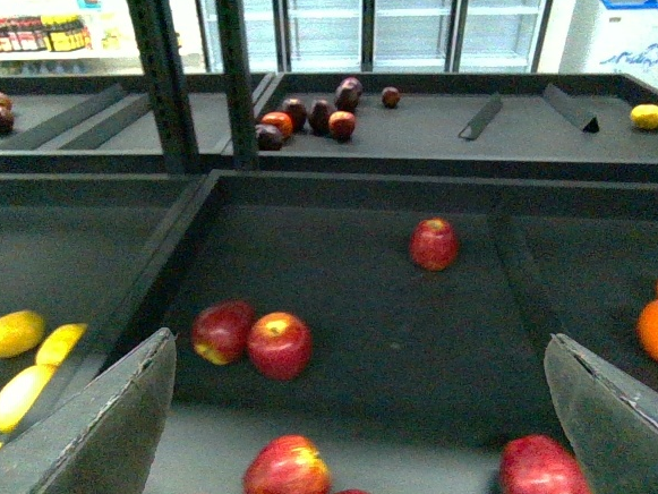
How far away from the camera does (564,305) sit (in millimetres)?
689

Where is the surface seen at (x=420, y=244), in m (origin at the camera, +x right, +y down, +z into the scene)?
(0.156, -0.005, 0.772)

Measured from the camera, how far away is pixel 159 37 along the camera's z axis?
0.820 m

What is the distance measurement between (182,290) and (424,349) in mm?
396

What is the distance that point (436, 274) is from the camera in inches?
30.18

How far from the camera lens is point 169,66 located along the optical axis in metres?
0.862

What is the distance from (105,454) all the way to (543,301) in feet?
2.238

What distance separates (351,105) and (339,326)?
3.216 ft

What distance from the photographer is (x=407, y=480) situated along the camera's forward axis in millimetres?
473

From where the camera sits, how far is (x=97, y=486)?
0.232 ft

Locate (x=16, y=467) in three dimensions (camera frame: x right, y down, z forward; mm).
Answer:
(-43, 30, 61)

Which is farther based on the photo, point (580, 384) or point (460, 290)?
point (460, 290)

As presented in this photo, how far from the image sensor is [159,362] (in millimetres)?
88

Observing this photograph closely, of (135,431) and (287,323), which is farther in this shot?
(287,323)

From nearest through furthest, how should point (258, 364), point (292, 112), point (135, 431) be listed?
point (135, 431), point (258, 364), point (292, 112)

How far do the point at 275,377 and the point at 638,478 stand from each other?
0.520 meters

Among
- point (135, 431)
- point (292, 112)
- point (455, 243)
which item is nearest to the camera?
point (135, 431)

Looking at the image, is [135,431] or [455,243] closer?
[135,431]

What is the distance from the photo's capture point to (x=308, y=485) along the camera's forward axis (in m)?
0.416

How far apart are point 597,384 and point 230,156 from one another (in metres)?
0.996

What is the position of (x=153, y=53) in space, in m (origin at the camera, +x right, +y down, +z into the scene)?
(-0.328, -0.362, 0.834)

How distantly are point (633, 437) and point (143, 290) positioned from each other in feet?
2.121

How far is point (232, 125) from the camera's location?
0.955 meters
